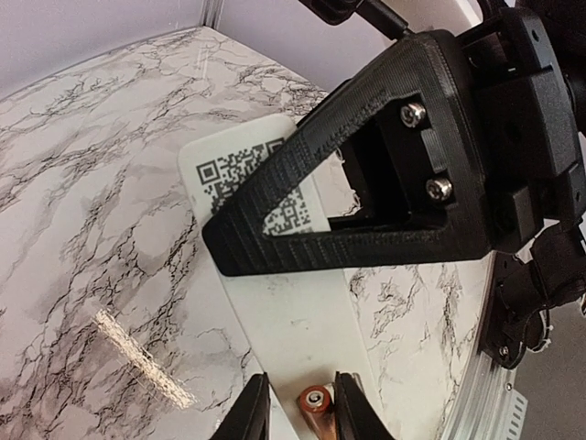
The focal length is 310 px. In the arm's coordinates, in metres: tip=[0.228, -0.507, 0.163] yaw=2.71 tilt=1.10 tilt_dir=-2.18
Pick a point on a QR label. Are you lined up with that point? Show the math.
QR label: at (224, 173)
Where the gripper would land if lowered vertically: (301, 387)
Gap right in the image ~ -0.036 m
Gap up in the image ~ 0.046 m
Image right, in the arm's axes = (cos(yaw), sin(yaw)) = (cos(2.71), sin(2.71)) = (-0.908, 0.418)
Image up, in the arm's axes = (-sin(yaw), cos(yaw)) = (-0.418, -0.908)
Move = gap right * image right + gap up * image up = -0.036 * (-0.908, 0.418) + 0.046 * (-0.418, -0.908) = (0.013, -0.057) m
Goal = tip + move = (0.228, -0.507) + (0.013, -0.057) = (0.241, -0.564) m
Distance to move = sqrt(0.013**2 + (-0.057)**2) = 0.058 m
Lined up (within 0.02 m)? 0.058 >= 0.02, so no
